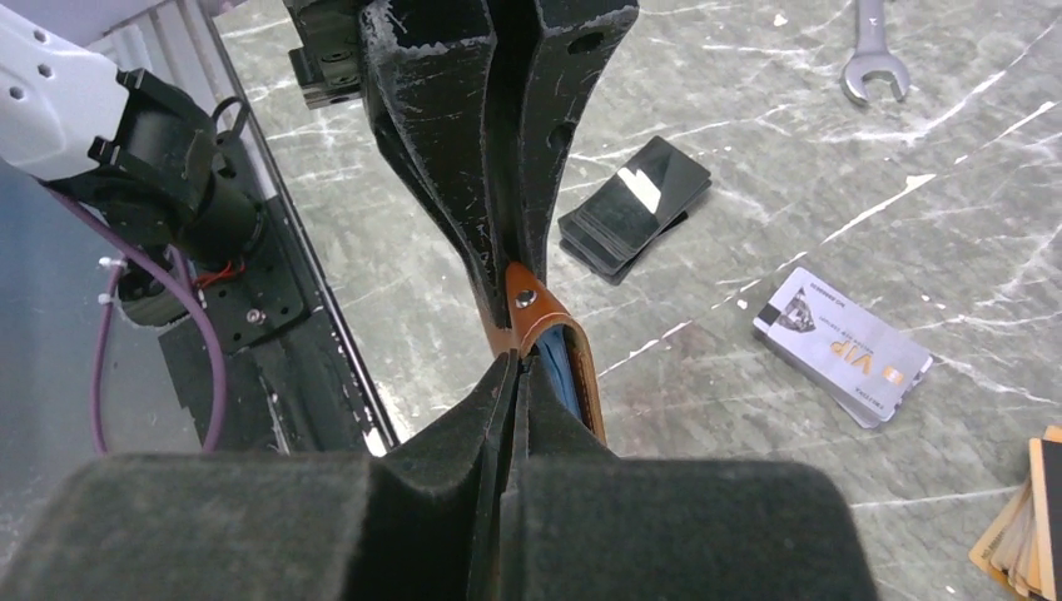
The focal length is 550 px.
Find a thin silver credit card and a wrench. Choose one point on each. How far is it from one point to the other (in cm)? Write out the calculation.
Thin silver credit card: at (845, 349), depth ~ 34.7 cm
Wrench: at (872, 63), depth ~ 42.5 cm
Offset across the image ~ 22.8 cm
Depth offset = 42.5 - 34.7 = 7.8 cm
Straight-line distance = sqrt(offset across the image**2 + depth offset**2) = sqrt(22.8**2 + 7.8**2) = 24.1 cm
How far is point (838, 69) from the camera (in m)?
0.436
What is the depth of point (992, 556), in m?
0.312
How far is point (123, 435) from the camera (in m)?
0.396
